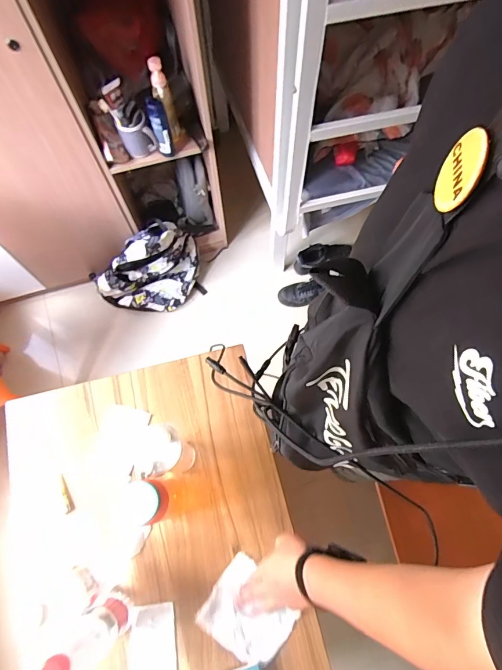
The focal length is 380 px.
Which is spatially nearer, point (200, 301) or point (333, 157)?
point (333, 157)

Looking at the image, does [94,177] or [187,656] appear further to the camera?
[94,177]

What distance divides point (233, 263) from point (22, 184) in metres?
0.821

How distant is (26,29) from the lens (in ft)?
2.888

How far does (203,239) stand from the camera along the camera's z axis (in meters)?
1.783

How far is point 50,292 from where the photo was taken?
1738 mm

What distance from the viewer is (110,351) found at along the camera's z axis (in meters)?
1.685

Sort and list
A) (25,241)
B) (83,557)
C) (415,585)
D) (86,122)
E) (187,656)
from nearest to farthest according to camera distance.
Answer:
1. (415,585)
2. (187,656)
3. (83,557)
4. (86,122)
5. (25,241)

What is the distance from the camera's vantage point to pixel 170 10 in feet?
4.137

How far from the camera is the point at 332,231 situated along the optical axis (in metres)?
1.742

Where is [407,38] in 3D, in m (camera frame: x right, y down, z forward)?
(0.568, -1.066, 1.420)

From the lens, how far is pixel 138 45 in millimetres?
1310

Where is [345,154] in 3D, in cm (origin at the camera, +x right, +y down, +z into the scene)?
(32.6, -61.8, 133.9)

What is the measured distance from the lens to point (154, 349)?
171.0 centimetres

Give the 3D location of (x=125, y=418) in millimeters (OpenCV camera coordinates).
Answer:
(-246, 166, 752)

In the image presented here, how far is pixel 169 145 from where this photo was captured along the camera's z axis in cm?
122.8

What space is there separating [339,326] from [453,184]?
140 mm

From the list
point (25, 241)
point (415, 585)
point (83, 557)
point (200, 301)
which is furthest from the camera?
point (200, 301)

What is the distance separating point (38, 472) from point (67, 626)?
27.2 centimetres

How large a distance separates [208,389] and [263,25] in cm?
103.1

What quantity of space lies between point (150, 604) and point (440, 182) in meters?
0.741

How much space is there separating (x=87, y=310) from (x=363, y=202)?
1.286 meters

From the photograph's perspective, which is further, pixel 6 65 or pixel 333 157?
pixel 333 157
